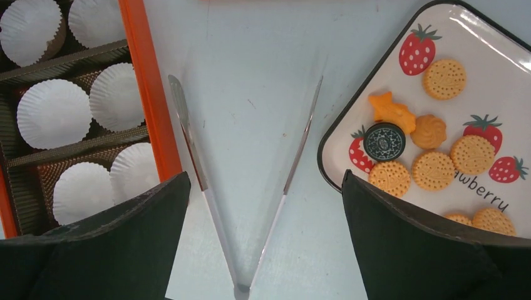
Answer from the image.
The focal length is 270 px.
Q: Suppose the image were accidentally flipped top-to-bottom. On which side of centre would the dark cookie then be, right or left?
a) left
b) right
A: b
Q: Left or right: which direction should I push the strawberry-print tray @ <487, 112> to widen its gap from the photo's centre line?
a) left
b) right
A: b
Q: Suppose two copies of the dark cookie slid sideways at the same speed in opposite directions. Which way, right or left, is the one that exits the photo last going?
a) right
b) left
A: b
